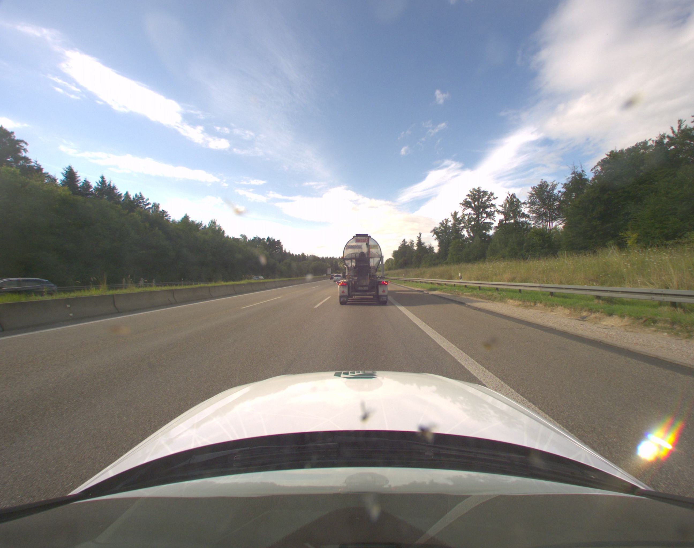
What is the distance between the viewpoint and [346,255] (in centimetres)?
1319

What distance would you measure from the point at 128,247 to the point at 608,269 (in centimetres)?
4786

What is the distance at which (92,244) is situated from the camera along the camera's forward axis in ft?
109

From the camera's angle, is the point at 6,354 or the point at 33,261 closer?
the point at 6,354

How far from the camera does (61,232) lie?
28336 mm

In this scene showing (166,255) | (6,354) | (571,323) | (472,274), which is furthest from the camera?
(166,255)

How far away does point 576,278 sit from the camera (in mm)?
12865

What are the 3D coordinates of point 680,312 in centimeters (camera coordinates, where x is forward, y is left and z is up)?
(668, -845, -101)

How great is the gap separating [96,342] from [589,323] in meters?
12.9

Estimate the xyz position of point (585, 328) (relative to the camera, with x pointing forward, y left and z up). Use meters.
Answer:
(6.69, -6.03, -1.42)

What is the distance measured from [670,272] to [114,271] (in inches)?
1939

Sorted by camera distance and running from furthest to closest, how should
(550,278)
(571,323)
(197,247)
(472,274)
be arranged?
(197,247) → (472,274) → (550,278) → (571,323)

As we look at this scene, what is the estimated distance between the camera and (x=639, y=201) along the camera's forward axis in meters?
37.0

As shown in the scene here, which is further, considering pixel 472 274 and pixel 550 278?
pixel 472 274

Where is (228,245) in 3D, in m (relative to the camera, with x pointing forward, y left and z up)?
(62.83, 29.79, 6.51)

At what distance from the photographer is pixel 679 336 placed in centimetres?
569

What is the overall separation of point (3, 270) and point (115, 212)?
17.2 meters

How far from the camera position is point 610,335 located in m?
5.89

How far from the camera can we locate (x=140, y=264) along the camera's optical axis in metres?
38.6

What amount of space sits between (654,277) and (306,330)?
41.9ft

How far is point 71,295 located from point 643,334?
699 inches

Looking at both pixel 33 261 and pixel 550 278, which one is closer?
pixel 550 278

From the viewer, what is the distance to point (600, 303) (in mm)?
8594
